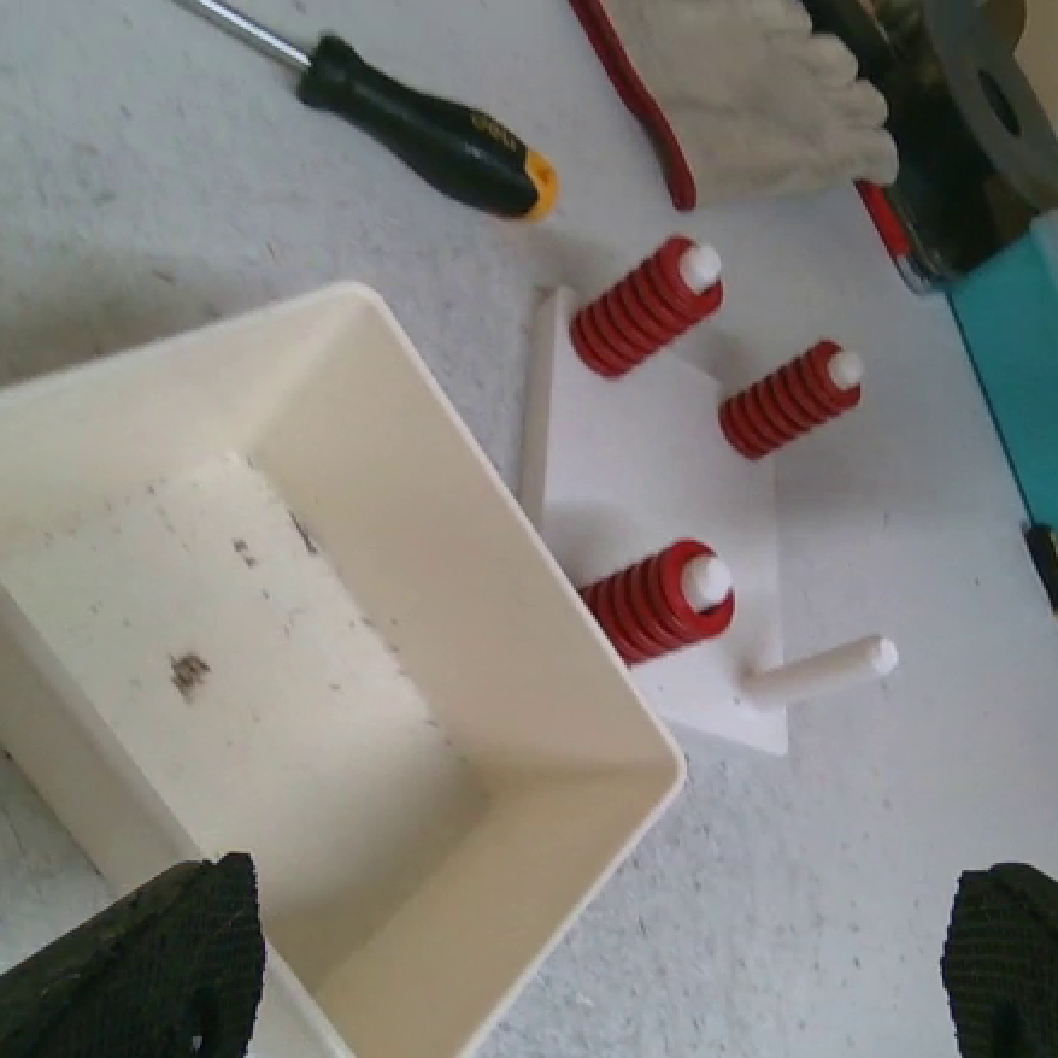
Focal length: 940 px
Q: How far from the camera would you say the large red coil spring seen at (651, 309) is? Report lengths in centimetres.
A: 33.3
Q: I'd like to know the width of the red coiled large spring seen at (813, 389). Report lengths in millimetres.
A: 26
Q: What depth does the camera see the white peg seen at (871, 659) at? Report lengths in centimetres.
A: 30.6
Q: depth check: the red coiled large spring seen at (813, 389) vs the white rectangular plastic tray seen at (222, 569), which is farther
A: red coiled large spring
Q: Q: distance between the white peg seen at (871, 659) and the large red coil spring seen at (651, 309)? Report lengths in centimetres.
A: 14.3
